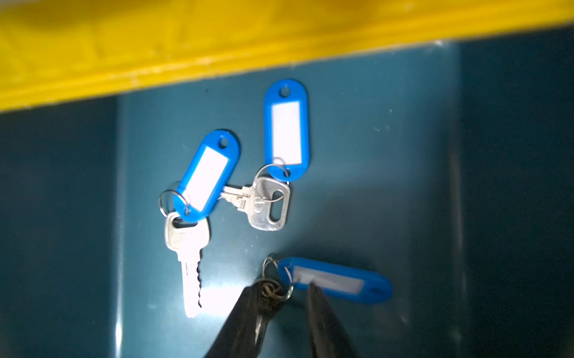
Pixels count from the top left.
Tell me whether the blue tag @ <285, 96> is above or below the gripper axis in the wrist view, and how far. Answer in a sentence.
Jog 0.077m up.
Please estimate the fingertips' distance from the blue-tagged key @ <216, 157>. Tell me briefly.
Around 0.074m, I'd say.
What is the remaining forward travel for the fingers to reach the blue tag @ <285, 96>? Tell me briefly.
Something like 0.056m.
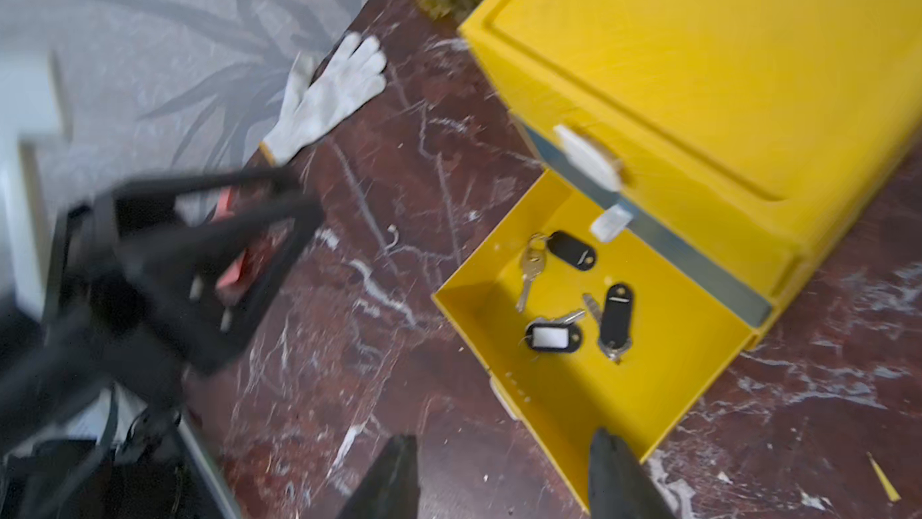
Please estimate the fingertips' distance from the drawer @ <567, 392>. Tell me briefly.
Around 0.288m, I'd say.
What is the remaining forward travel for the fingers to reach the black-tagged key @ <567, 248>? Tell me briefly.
Something like 0.279m.
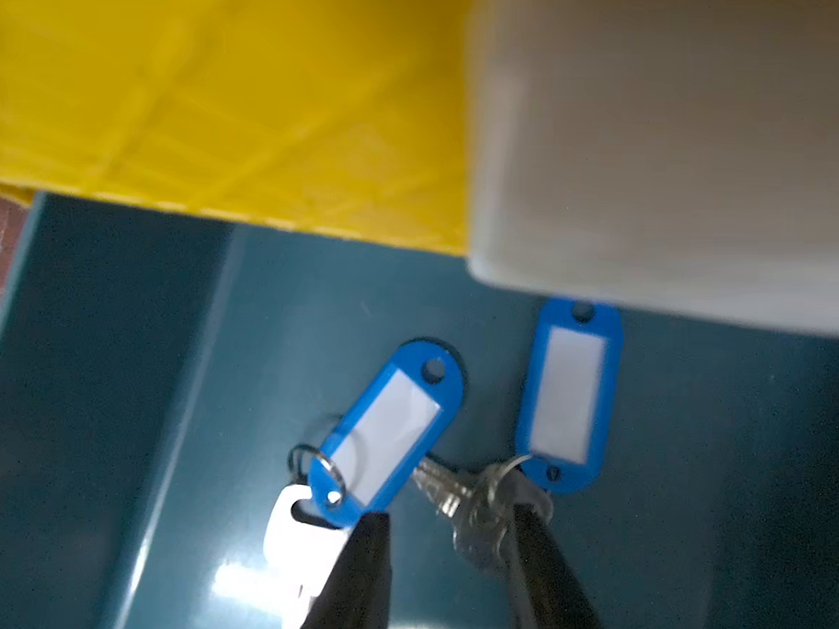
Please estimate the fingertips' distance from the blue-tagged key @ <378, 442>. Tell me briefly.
Around 0.037m, I'd say.
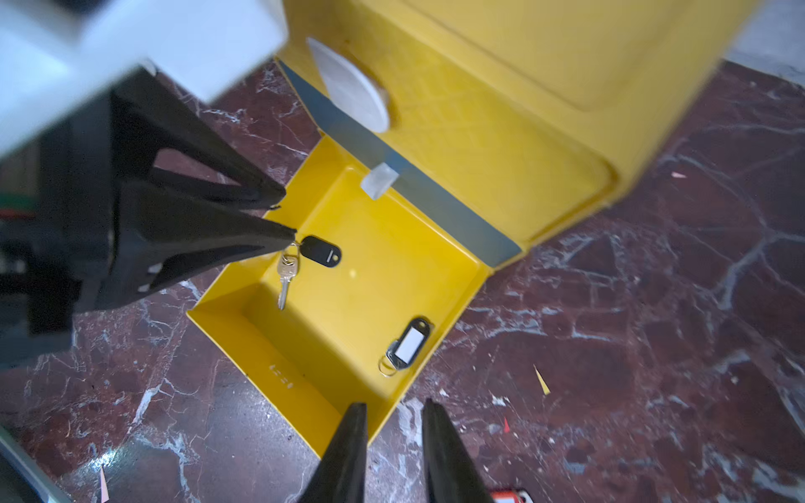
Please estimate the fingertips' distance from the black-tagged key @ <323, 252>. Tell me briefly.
Around 0.227m, I'd say.
